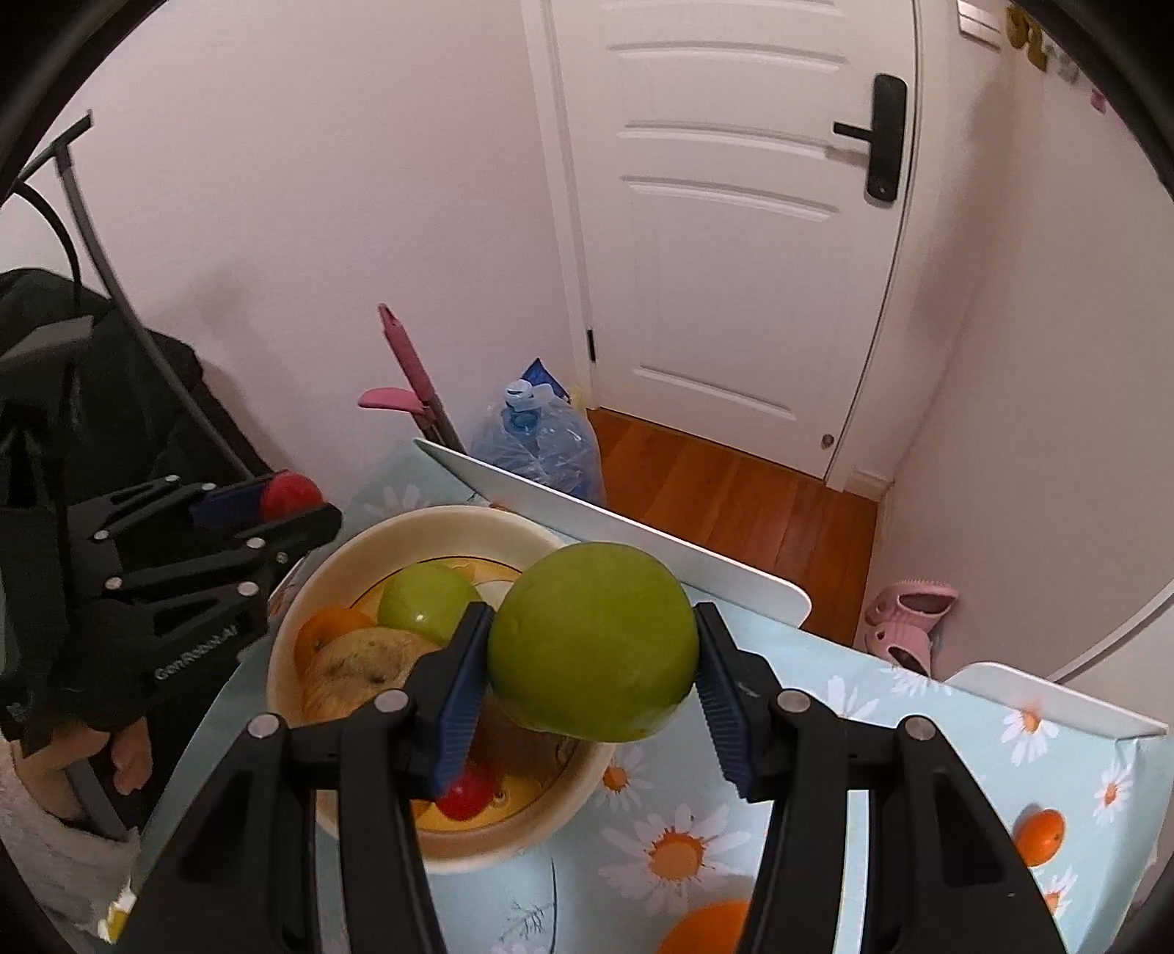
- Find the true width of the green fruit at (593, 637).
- Maybe 0.047m.
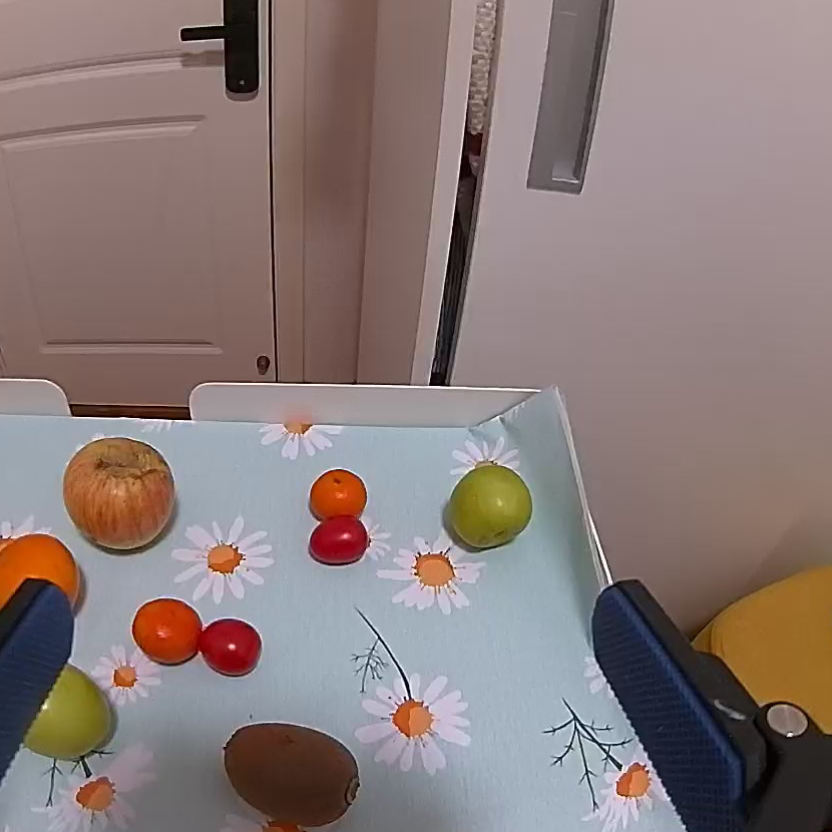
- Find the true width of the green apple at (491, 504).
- Maybe 0.055m.
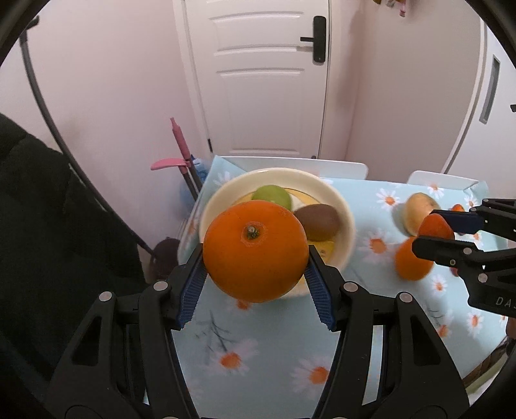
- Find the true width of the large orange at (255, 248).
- Maybe 0.052m.
